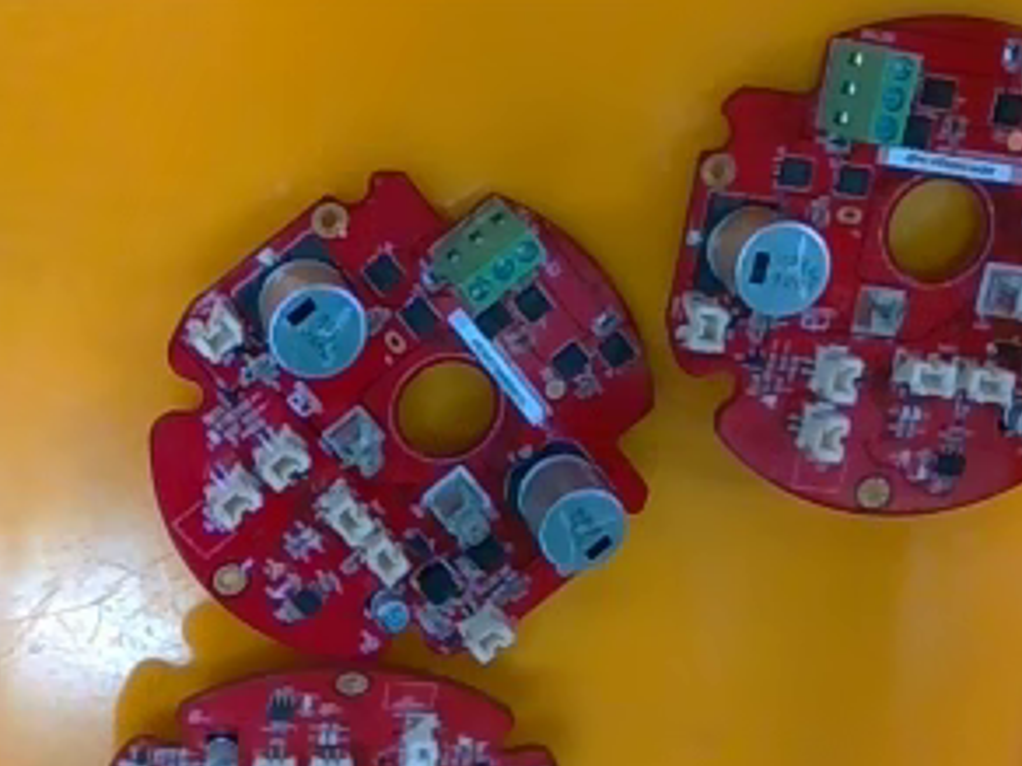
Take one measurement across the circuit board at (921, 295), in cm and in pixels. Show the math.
Actual size: about 9.1 cm
Edge pixels: (880, 512), (975, 18)
Apparent size = sqrt((975 - 880)^2 + (512 - 18)^2) = 503 px
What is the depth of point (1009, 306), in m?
0.24
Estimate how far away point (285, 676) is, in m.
0.26
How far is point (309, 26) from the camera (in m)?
0.23
